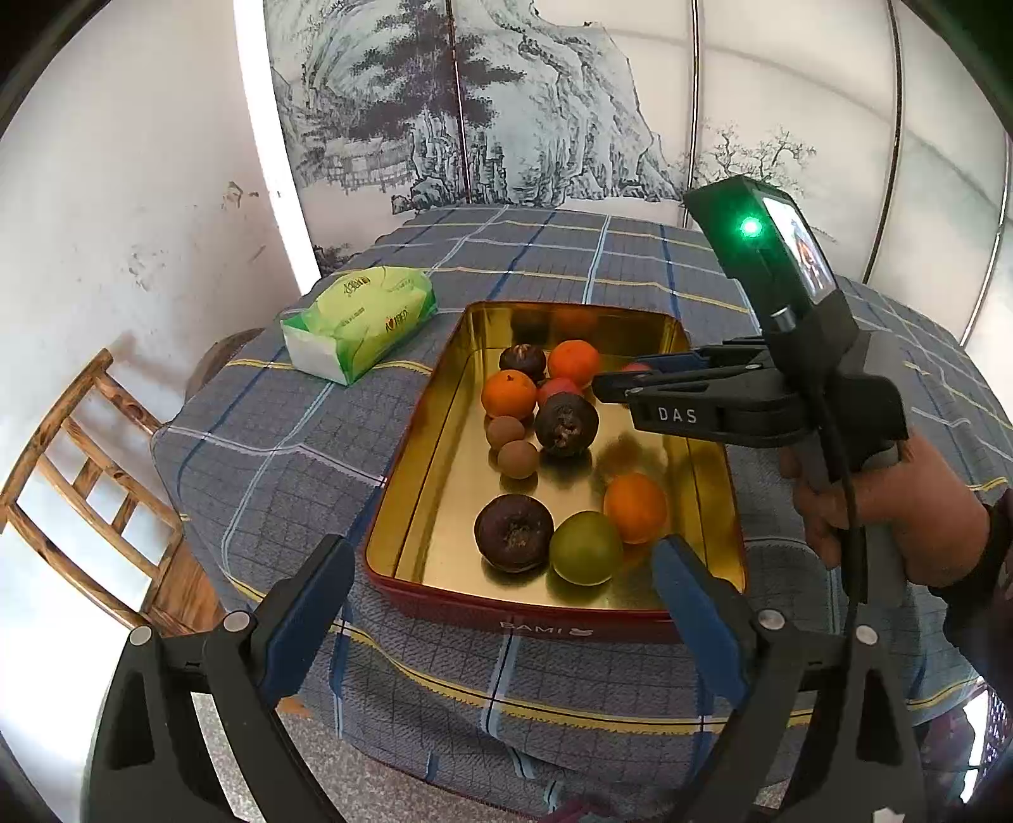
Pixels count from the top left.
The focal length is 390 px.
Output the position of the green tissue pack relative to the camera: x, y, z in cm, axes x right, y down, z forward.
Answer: (-11.6, -10.9, 32.1)
